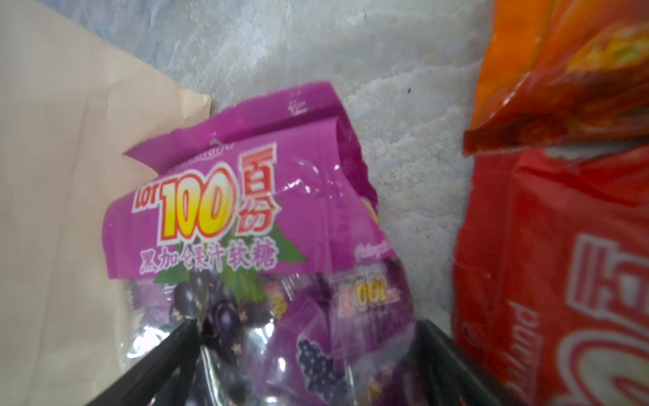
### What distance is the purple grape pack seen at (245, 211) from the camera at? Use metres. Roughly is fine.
0.08 m.

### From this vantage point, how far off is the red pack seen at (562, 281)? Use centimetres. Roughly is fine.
6 cm.

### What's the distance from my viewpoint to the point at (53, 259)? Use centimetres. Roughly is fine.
12 cm.

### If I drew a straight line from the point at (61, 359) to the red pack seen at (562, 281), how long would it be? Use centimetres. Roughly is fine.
23 cm.

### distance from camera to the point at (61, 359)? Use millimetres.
133 mm.

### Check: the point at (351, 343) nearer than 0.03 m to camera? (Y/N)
N.

